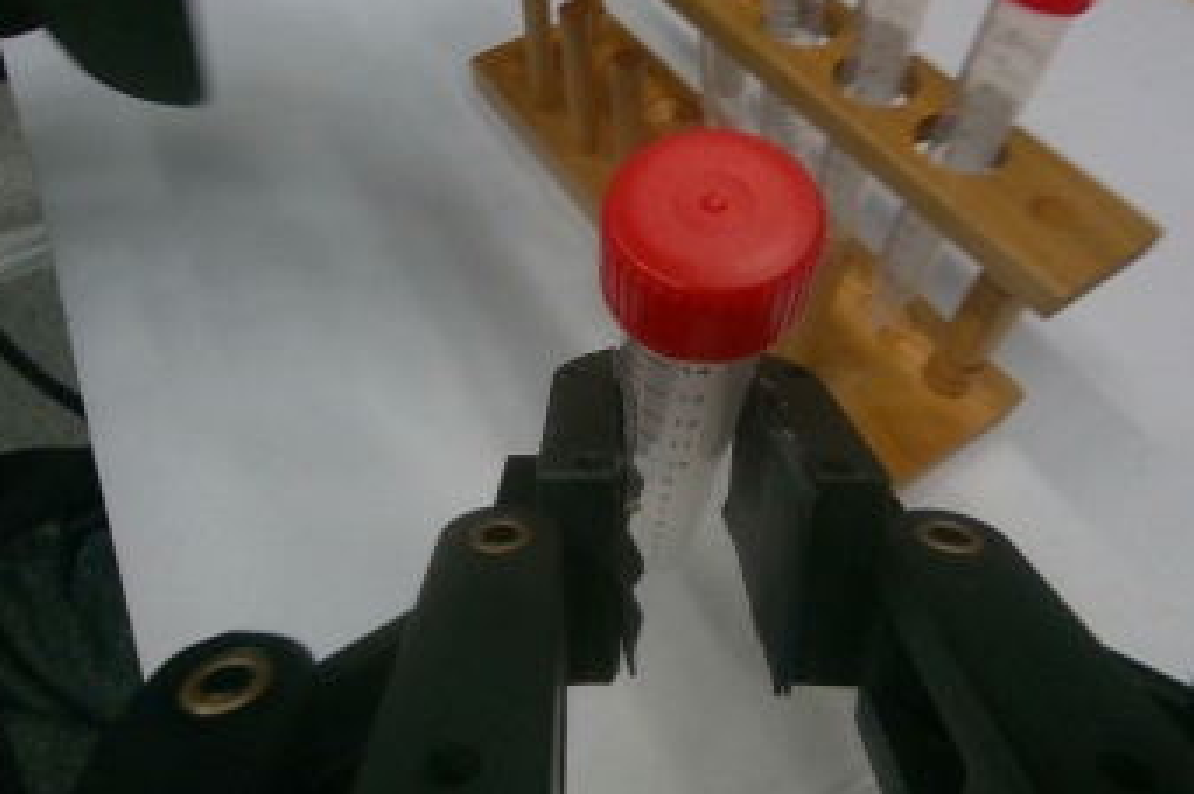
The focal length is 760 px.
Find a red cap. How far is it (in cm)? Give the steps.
Location: (712, 211)
Edge pixels: (705, 362), (717, 131)
Size in pixels = √((717 − 705)² + (362 − 131)²) = 231 px
Real size ≈ 1.8 cm
Distance = focal length × real size / size in pixels = 760 × 1.8 / 231 = 5.9 cm
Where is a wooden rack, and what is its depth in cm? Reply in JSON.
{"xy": [575, 85], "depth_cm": 26.1}
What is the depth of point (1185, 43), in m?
0.340
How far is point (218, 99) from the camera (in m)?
0.330
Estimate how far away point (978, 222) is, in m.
0.172
